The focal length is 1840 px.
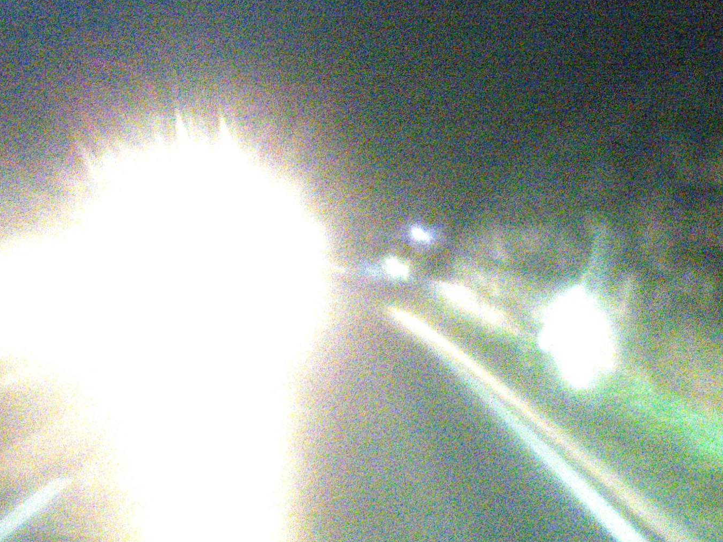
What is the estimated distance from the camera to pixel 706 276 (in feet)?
50.1

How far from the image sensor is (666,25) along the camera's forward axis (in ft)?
120

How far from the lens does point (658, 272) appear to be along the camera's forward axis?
692 inches

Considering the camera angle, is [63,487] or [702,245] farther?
[702,245]

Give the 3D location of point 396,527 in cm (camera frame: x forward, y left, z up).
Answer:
(1032, -19, -143)

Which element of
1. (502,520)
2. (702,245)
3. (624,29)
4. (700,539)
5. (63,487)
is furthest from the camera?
(624,29)

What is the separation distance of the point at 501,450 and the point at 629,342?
15.2ft

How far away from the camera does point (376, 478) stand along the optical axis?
12.6 meters

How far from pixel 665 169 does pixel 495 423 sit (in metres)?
3.00

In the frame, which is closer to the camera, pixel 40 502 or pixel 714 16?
pixel 40 502

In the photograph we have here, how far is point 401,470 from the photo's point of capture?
507 inches

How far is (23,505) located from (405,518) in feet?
7.44

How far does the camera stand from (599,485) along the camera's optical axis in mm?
11671

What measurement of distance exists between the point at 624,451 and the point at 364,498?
220 cm

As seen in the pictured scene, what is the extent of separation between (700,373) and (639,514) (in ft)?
15.1

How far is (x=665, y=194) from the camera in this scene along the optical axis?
1738 cm

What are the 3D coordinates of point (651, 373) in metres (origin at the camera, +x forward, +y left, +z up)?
(17.51, -2.76, -0.97)

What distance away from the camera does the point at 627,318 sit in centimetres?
1951

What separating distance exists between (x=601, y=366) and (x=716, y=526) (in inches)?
316

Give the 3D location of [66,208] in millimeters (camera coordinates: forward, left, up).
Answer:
(50146, 8009, 1679)

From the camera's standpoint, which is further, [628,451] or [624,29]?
[624,29]

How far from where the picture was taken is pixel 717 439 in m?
12.8

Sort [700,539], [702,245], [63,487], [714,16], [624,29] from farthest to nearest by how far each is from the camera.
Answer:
1. [624,29]
2. [714,16]
3. [702,245]
4. [63,487]
5. [700,539]
